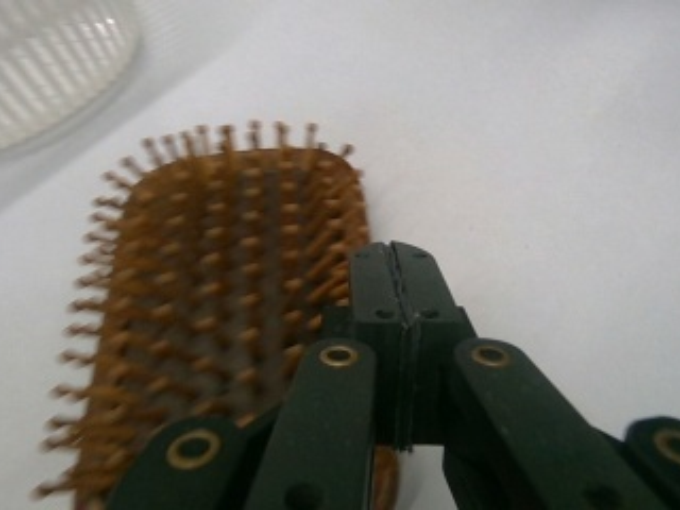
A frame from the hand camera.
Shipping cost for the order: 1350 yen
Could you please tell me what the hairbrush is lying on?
A white surface
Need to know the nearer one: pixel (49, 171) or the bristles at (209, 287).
the bristles at (209, 287)
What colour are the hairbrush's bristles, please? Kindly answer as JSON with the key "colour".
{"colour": "brown"}
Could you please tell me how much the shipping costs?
1350 yen
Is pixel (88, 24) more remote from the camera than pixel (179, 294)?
yes
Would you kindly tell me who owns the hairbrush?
Sorry, the photo can't show that.
